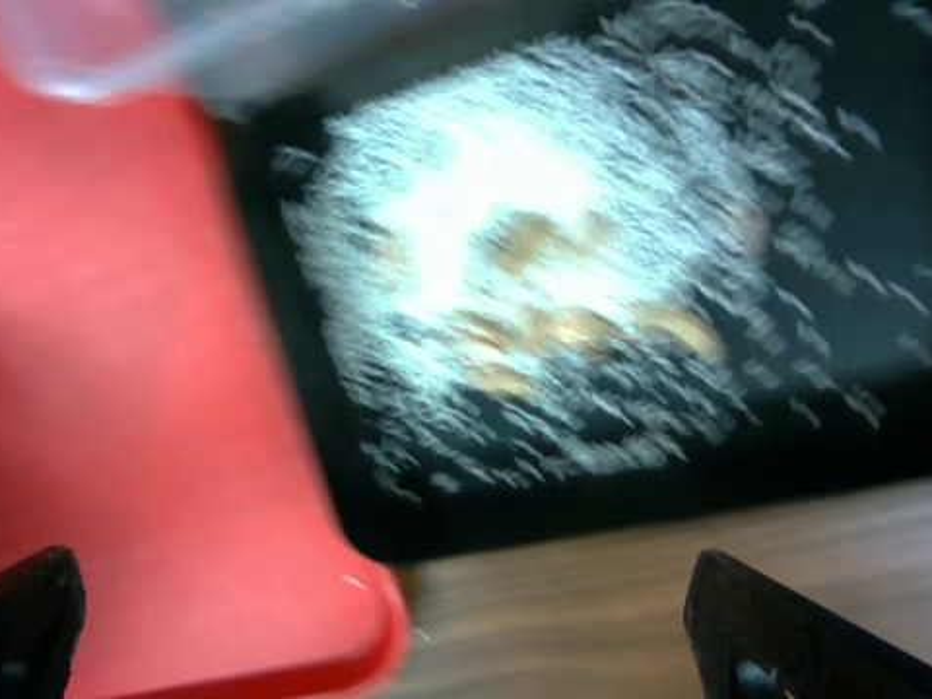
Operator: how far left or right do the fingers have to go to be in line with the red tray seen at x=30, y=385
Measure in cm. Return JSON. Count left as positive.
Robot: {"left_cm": 18.1}
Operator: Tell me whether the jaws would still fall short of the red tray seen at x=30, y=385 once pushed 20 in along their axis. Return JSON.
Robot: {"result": false}
